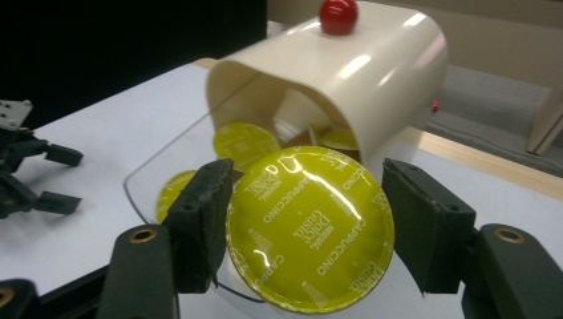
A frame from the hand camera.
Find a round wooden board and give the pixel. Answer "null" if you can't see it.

null

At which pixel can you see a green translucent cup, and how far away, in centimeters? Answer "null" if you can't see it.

null

